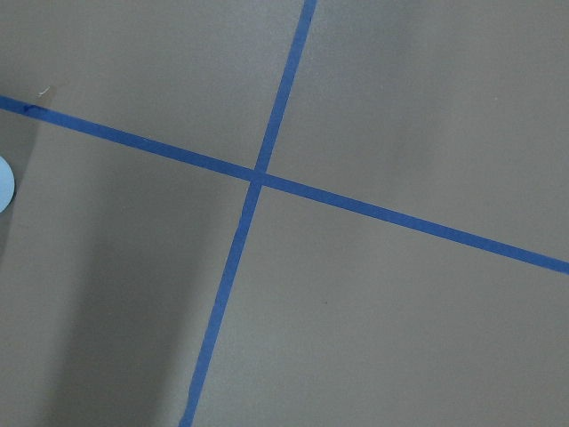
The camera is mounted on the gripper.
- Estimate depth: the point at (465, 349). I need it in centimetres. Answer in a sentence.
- Measured from the camera, the point at (465, 349) is 35.2 centimetres away.
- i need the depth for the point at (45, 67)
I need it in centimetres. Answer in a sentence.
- The point at (45, 67) sits 32.8 centimetres from the camera.
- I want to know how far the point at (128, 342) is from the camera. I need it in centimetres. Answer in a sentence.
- The z-distance from the camera to the point at (128, 342) is 32.9 centimetres.
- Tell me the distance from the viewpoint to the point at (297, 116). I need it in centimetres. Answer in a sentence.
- The point at (297, 116) lies at roughly 34.3 centimetres from the camera.
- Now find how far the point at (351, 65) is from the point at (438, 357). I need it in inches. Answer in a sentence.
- The vector from the point at (438, 357) to the point at (351, 65) has a length of 10.2 inches.
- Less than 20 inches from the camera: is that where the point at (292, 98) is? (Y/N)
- Y
